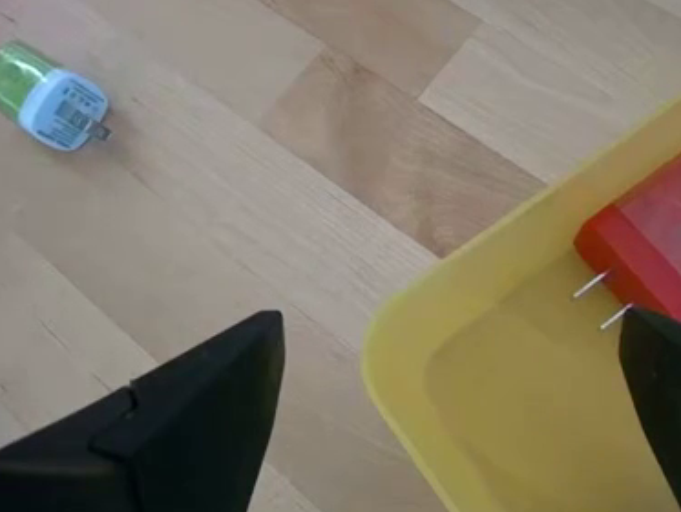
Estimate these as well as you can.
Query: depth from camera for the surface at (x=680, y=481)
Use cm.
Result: It's roughly 8.4 cm from the lens.
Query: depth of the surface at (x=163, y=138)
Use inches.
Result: That's 10.0 in.
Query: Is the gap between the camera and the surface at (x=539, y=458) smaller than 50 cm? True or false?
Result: True.
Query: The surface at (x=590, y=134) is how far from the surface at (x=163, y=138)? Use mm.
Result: Just about 173 mm.
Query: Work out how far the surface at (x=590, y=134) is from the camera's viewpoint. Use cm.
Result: 21.9 cm.
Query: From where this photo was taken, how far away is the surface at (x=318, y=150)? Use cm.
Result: Approximately 23.9 cm.
